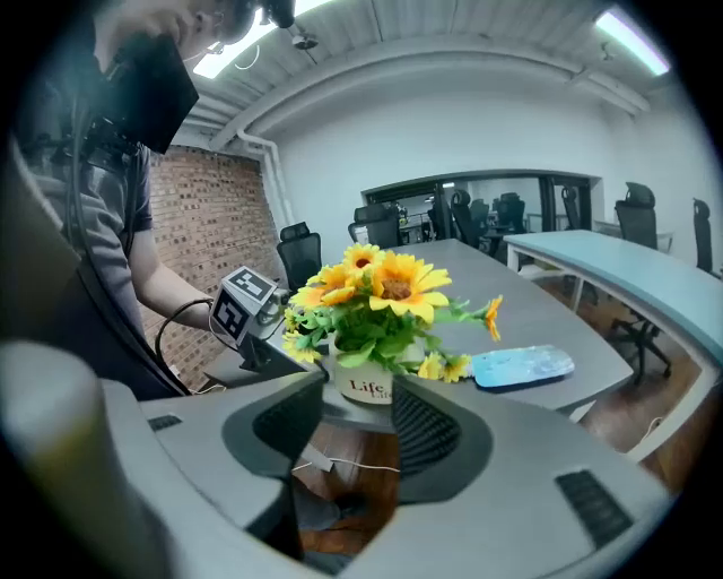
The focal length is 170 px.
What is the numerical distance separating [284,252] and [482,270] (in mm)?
1834

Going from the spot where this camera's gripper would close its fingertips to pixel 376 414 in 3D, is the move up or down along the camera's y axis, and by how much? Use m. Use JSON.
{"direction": "down", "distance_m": 0.102}

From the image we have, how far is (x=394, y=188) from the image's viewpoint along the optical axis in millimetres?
1863

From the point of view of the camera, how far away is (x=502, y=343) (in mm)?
214

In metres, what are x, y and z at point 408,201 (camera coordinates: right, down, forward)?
(0.595, -1.098, 2.005)

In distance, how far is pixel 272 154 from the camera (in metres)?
1.636

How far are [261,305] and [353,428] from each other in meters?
0.191

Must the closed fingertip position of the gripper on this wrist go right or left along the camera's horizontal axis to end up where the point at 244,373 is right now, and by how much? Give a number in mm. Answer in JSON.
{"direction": "left", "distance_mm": 229}

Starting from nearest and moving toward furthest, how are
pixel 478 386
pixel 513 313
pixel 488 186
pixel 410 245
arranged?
pixel 478 386
pixel 513 313
pixel 410 245
pixel 488 186

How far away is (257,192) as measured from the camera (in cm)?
193.0

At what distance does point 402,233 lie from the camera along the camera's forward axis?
2169 millimetres

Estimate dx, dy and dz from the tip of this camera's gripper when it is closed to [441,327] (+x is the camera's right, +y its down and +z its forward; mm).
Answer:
(156, 22, 192)

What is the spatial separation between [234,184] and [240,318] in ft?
7.714

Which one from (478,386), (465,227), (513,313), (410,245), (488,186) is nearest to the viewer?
(478,386)

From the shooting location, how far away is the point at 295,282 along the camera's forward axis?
181.9 cm

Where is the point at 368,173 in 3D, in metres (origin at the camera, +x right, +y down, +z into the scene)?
(0.078, -1.304, 1.732)

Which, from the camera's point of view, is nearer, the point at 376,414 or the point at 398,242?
the point at 376,414

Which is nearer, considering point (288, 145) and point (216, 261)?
point (216, 261)

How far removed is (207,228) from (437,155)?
251.5 cm

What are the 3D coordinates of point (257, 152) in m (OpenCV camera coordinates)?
(-1.274, -1.643, 1.539)

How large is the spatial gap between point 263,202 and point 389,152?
69.75 inches

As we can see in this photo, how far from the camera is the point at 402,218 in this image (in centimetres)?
211.0

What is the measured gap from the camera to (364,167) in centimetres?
171.7

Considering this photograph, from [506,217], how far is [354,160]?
2038 millimetres

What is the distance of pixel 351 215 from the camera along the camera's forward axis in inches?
77.46

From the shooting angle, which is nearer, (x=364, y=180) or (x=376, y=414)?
(x=376, y=414)

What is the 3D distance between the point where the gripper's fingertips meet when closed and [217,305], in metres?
0.193
